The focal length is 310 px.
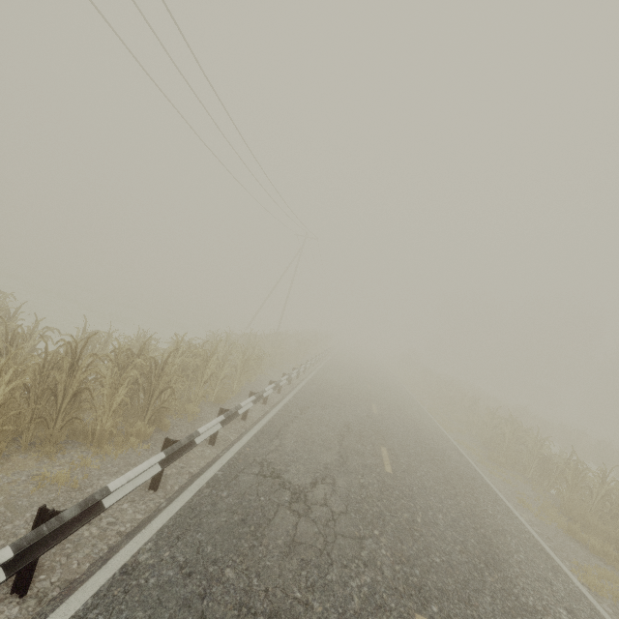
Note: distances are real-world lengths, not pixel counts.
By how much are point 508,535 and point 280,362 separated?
46.2 feet

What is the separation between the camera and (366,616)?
3.70 meters

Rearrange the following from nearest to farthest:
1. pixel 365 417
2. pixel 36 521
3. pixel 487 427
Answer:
pixel 36 521, pixel 365 417, pixel 487 427

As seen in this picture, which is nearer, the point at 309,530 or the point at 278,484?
the point at 309,530

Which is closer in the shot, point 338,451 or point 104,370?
point 104,370

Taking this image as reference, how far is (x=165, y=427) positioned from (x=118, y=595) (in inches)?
160

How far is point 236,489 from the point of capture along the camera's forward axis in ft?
17.8

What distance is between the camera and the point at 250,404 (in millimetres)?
8273

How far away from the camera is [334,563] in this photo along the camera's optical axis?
438cm

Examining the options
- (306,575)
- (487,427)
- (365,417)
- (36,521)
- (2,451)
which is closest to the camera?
(36,521)

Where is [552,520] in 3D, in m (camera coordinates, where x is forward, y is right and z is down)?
(9.00, 7.07, 6.15)

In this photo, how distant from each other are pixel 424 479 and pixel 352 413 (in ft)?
14.6

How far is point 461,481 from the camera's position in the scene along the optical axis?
9148 millimetres

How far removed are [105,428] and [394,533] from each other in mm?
5588

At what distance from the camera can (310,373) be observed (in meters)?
19.0

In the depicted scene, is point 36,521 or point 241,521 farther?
point 241,521

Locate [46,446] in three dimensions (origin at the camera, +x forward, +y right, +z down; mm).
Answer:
(5125, -4348, 2266)

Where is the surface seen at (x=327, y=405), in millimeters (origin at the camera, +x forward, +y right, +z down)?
(12602, 729, 3918)

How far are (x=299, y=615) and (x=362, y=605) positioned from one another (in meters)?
0.88

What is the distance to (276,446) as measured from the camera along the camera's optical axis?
24.9 ft
